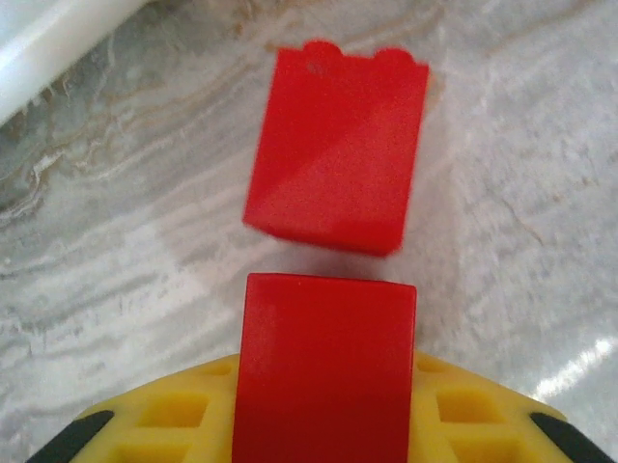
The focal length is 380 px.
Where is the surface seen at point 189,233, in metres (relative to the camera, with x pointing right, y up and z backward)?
(-0.036, -0.001, -0.109)

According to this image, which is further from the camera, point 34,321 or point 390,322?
point 34,321

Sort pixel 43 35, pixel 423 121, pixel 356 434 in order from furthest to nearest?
pixel 423 121
pixel 43 35
pixel 356 434

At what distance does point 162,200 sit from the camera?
11.1 cm

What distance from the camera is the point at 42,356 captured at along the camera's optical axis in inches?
4.32

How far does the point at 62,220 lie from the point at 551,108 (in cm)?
14.5

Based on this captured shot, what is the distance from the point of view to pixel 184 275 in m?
0.108

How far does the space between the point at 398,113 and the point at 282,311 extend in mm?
44

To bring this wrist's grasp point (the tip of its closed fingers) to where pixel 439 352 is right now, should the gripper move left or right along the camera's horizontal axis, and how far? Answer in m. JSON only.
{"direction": "right", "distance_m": 0.031}

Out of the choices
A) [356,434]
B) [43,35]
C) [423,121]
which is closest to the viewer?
[356,434]

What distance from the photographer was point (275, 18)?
114 mm

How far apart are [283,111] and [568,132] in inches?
3.06

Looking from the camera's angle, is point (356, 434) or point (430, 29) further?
point (430, 29)

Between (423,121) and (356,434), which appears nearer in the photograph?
(356,434)

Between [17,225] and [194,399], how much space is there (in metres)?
0.090

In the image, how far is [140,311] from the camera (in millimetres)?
108

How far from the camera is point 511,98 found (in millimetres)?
103

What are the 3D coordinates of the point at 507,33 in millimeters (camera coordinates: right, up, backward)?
(54, 56, -105)

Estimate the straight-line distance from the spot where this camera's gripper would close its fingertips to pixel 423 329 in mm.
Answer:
29

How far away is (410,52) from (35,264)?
128mm

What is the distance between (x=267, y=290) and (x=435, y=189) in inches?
2.28

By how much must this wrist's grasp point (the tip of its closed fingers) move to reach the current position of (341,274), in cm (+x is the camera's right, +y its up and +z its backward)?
(0.6, 2.4, -1.0)

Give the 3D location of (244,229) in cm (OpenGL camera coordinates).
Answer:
(-1.9, 0.1, -10.7)

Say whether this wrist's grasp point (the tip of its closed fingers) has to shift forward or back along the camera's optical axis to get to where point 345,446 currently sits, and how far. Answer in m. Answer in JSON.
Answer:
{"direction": "back", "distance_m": 0.029}

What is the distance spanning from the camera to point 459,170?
0.336 feet

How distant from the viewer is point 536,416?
62 millimetres

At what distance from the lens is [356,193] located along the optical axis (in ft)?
0.241
